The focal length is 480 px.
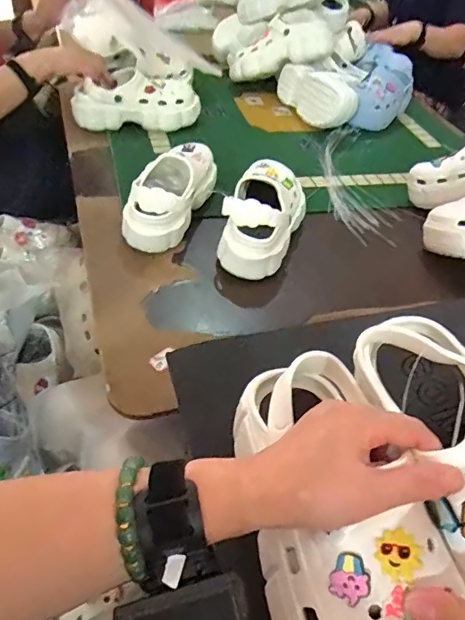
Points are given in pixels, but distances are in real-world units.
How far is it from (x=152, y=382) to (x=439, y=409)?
1.085 ft

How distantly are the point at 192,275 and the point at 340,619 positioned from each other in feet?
1.698

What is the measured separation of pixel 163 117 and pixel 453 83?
115.0cm

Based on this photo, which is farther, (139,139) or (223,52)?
(223,52)

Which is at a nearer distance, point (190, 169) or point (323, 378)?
point (323, 378)

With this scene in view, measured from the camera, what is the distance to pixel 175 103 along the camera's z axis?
103.8 centimetres

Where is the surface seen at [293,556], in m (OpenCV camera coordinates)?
(0.039, 0.157, 0.309)

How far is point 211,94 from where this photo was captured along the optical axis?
1132 mm

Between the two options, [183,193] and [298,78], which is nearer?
[183,193]

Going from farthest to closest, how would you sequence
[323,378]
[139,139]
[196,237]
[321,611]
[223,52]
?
[223,52]
[139,139]
[196,237]
[323,378]
[321,611]

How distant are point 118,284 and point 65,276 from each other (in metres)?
0.199

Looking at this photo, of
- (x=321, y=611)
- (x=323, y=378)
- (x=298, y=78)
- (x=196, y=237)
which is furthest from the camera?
(x=298, y=78)

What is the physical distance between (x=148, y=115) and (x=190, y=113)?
11.2cm

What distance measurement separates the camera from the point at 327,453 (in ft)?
0.907

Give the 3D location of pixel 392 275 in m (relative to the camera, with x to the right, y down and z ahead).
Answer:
(0.276, -0.060, 0.830)

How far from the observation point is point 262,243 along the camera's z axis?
2.317 ft

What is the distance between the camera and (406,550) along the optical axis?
0.283 meters

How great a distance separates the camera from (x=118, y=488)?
0.270 metres

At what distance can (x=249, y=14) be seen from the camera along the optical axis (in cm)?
123.5

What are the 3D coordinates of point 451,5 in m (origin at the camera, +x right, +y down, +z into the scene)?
(0.702, -0.977, 1.525)

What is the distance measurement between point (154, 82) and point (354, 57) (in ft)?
2.030

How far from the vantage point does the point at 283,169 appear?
0.851m

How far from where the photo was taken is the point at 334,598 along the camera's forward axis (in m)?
0.286
